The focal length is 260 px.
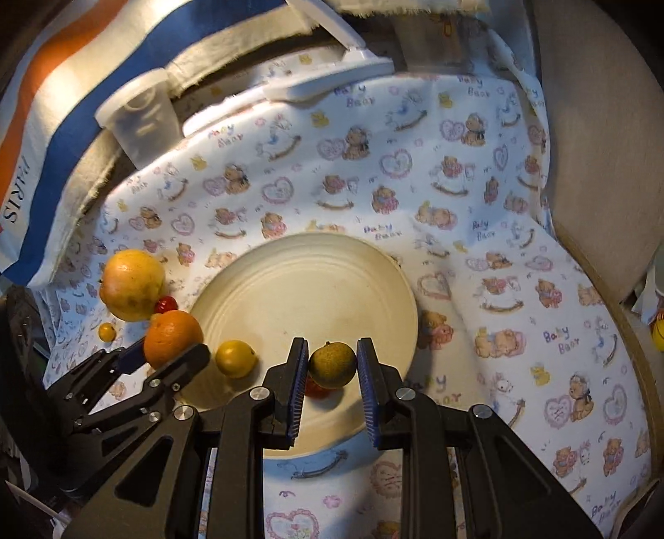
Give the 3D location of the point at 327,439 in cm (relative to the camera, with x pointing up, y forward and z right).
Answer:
(-9.1, 12.5, -0.3)

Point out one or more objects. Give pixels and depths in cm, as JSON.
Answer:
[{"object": "small yellow fruit", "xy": [235, 358], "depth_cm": 16.8}, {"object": "small brownish-green fruit", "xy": [333, 365], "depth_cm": 10.8}, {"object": "orange", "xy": [172, 337], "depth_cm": 14.6}]

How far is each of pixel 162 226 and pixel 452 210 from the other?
357mm

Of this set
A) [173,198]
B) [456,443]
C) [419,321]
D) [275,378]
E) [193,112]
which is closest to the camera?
[456,443]

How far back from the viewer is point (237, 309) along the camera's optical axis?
0.768 ft

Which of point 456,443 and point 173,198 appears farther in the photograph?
point 173,198

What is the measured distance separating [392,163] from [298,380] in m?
0.24

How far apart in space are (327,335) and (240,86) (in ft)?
1.10

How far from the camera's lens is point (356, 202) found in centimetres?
27.8

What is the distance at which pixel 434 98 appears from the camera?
0.19m

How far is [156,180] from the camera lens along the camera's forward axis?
0.23 m

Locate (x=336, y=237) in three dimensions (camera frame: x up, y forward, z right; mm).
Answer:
(38, 230, 3)

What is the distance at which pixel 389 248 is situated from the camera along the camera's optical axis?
0.791 feet

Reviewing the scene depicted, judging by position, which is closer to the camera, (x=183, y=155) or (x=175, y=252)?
(x=183, y=155)

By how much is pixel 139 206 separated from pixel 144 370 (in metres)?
0.20

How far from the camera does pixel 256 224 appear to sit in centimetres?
29.0

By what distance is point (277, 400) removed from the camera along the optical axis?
7.5 cm

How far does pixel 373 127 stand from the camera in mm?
219
